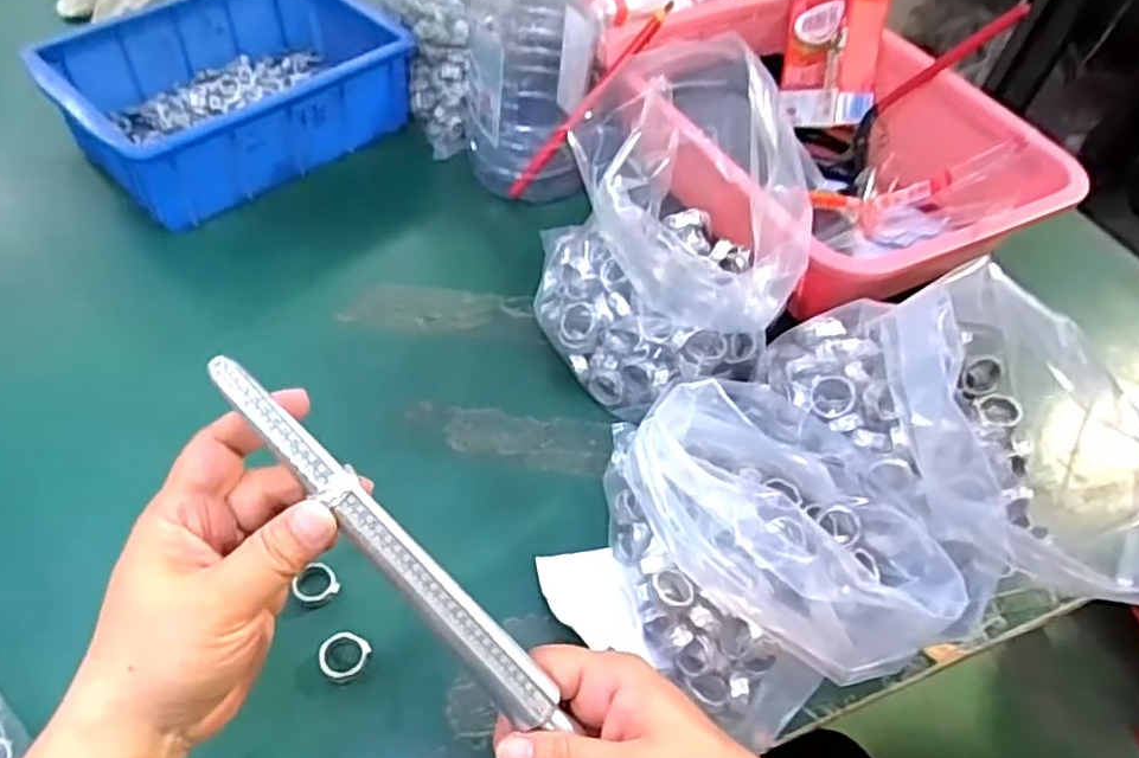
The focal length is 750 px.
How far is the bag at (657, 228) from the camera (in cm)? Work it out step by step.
Edge pixels: (734, 36), (626, 421)
Actual size ≈ 23.6 cm
Size in pixels = √((734 - 626)² + (421 - 36)²) = 400 px
Depth = focal length · actual size / size in pixels = 750 · 23.6 / 400 = 44.2 cm
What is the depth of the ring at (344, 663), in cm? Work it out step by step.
Edge pixels: (317, 655), (372, 655)
Actual size ≈ 2.7 cm
Size in pixels = 372 - 317 = 55 px
Depth = focal length · actual size / size in pixels = 750 · 2.7 / 55 = 36.8 cm
